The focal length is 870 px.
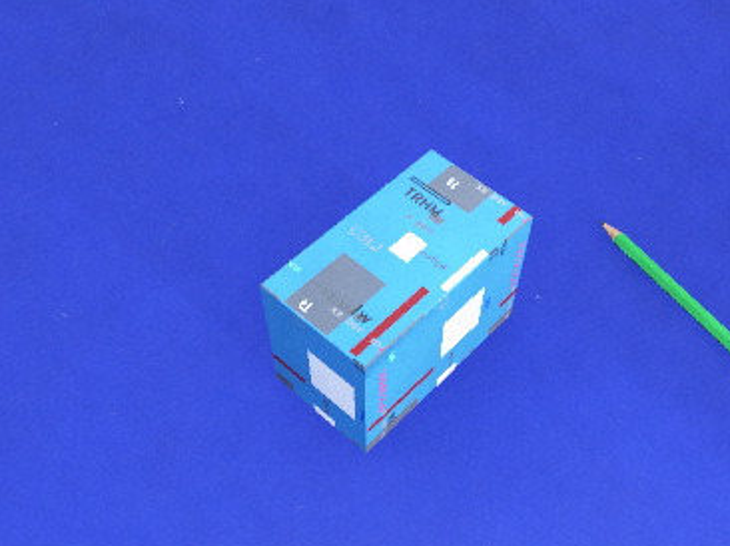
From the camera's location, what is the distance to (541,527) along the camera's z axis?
1.306 ft

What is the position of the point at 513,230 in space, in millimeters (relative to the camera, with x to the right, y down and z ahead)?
(68, -19, 402)

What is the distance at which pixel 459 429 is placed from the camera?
430mm

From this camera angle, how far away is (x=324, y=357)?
383 millimetres

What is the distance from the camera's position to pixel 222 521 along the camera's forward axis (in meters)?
0.402

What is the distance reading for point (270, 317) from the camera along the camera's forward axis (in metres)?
0.401

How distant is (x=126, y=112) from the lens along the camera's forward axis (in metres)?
0.569

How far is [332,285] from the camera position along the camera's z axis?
0.383m

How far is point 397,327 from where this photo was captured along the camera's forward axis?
0.369 metres

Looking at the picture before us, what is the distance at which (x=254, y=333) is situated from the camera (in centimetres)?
46.6
